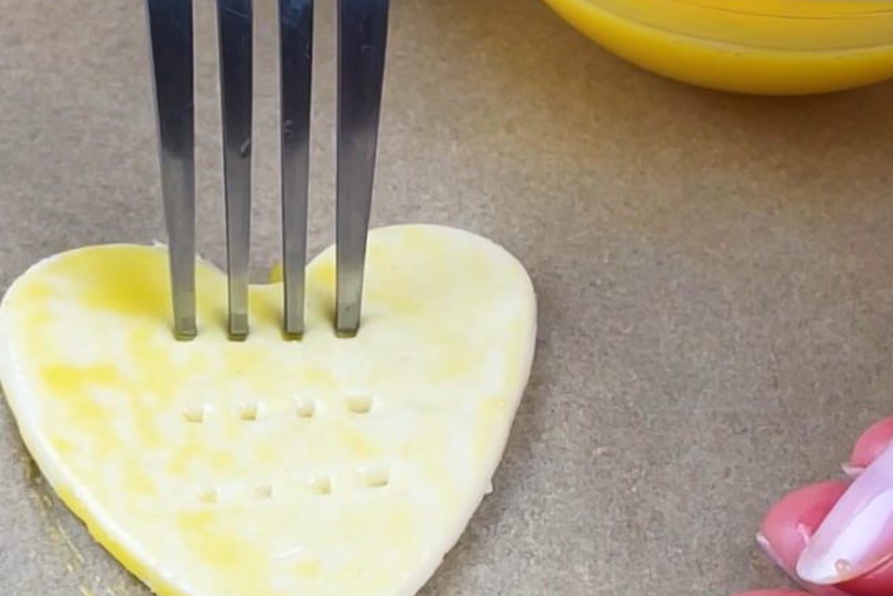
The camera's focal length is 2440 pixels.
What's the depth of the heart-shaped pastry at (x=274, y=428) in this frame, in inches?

about 9.7 in

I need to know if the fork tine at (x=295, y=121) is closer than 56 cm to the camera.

yes

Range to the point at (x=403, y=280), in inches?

about 10.3 in

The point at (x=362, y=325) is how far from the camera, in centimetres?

about 25.6 cm

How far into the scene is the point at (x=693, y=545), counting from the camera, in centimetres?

about 24.2 cm

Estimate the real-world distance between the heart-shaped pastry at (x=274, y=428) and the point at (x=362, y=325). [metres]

about 0.017 m

